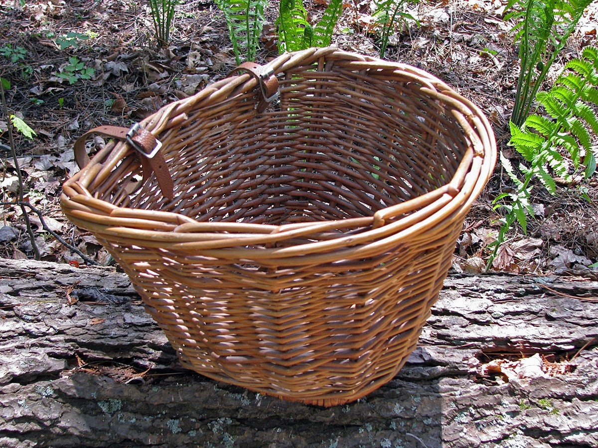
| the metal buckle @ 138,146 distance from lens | 60.3 cm. |
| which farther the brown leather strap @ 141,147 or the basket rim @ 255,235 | The brown leather strap. |
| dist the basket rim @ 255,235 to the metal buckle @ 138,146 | 18.9 cm. |
